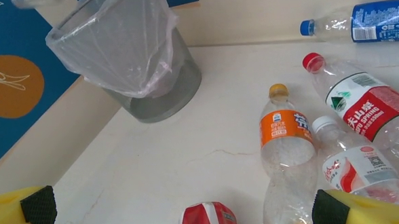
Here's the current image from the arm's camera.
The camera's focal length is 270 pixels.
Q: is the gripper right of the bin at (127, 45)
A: yes
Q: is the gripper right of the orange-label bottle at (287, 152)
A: no
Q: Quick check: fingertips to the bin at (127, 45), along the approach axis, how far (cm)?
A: 42.2 cm
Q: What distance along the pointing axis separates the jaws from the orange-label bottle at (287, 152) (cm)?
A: 20.7 cm
